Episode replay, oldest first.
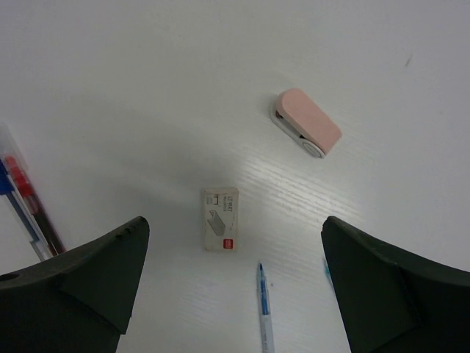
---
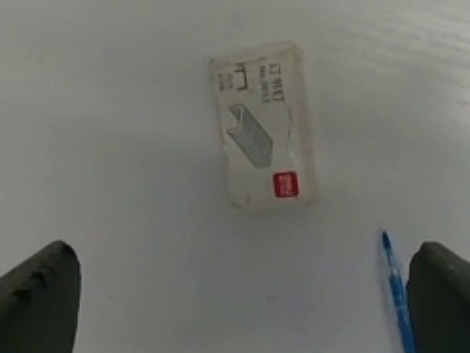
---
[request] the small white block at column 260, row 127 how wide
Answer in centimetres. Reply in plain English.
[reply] roughly 3.0 cm
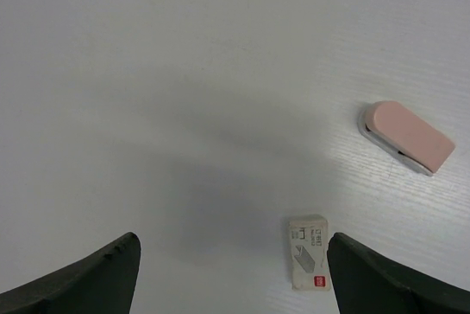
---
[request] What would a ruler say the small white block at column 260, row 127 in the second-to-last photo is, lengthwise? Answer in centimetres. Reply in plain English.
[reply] I'd guess 5.4 cm.
